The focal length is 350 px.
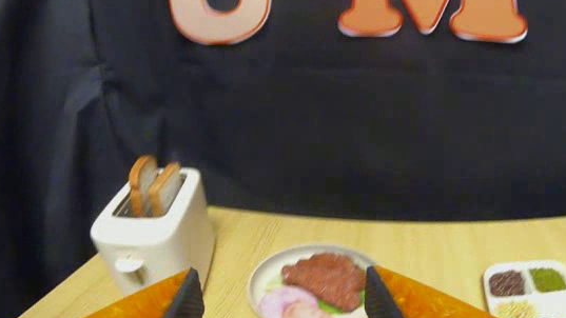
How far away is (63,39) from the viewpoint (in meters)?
0.70

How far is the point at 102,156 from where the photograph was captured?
866 mm

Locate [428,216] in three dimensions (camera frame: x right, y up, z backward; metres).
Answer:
(0.325, -0.153, -0.721)

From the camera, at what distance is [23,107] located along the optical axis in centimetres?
65.4

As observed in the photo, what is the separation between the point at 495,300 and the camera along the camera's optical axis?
0.38 metres

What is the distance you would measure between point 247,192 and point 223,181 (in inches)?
2.73

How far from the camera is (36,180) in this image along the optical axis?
717 millimetres

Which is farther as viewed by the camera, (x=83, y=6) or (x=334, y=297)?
(x=83, y=6)

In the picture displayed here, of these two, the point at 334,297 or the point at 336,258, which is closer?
the point at 334,297

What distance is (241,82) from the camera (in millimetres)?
729

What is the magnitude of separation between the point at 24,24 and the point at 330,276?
891 mm

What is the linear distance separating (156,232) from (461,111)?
0.57 meters

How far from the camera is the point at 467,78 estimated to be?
22.13 inches

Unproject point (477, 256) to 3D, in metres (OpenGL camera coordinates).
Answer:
(0.332, -0.199, -0.506)

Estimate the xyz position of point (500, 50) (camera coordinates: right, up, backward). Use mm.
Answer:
(400, 221, -514)

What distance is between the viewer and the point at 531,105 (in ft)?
1.76

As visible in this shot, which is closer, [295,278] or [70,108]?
[295,278]

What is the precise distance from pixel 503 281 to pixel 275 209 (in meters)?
0.57

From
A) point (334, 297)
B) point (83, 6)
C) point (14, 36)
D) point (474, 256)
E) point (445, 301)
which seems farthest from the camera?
point (83, 6)

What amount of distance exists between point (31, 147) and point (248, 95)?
22.32 inches

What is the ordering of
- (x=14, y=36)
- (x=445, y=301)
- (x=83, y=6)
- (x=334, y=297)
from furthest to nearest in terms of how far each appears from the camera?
(x=83, y=6) > (x=14, y=36) > (x=334, y=297) > (x=445, y=301)

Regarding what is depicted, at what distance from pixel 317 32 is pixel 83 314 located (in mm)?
704

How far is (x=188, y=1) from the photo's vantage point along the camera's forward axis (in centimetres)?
67.6
